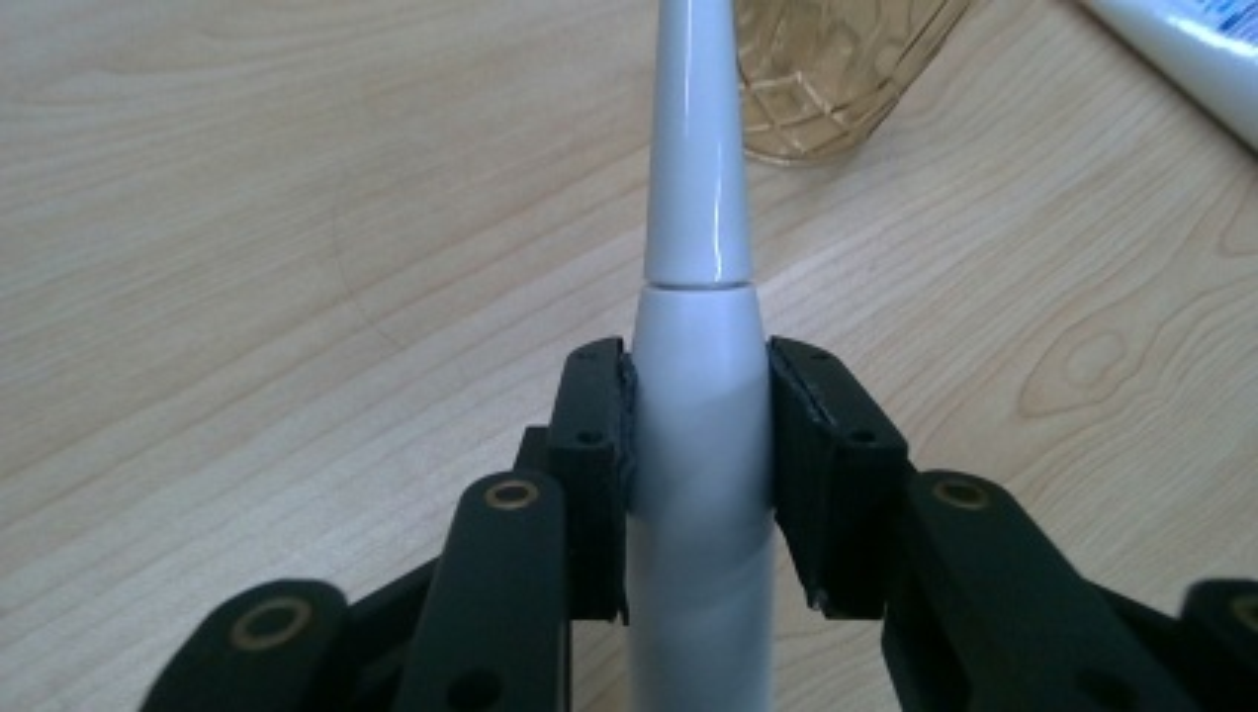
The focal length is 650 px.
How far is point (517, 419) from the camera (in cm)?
17.1
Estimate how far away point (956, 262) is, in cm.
19.9
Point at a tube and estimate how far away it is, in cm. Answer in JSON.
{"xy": [1194, 37], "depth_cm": 21.2}
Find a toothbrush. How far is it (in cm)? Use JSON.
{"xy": [701, 526], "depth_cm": 9.3}
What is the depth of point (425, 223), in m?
0.185
